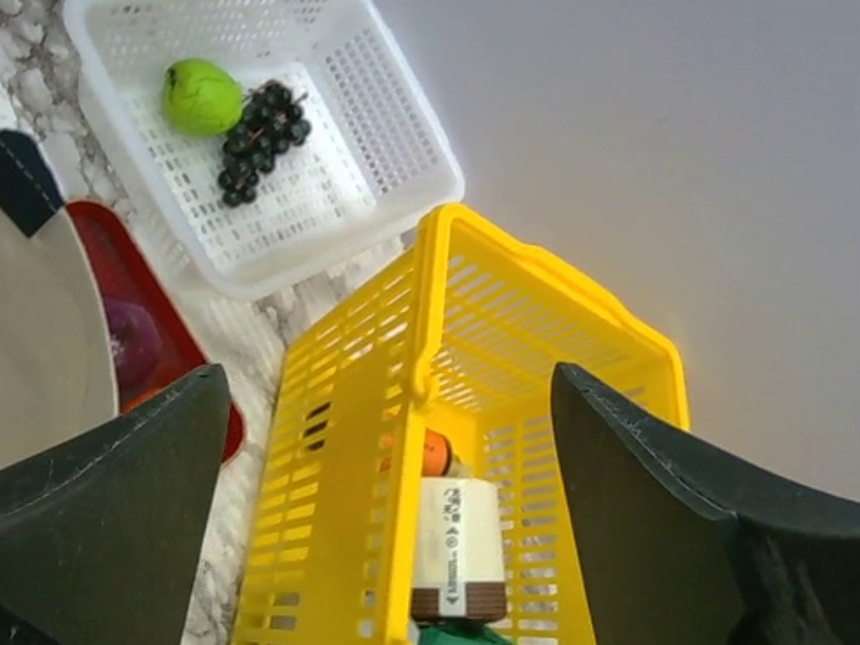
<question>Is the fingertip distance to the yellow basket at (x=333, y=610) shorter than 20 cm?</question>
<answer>No</answer>
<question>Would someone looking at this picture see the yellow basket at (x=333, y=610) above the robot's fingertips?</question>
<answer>No</answer>
